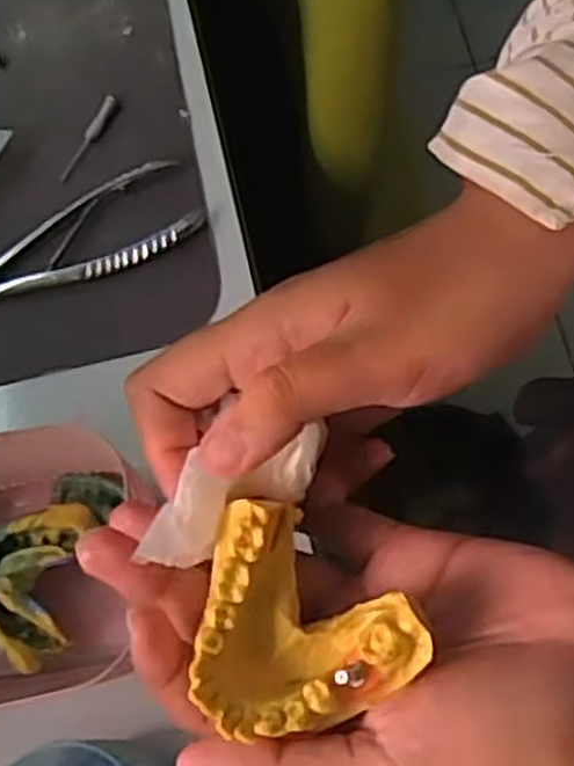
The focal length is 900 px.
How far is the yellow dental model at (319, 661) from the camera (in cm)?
23.4
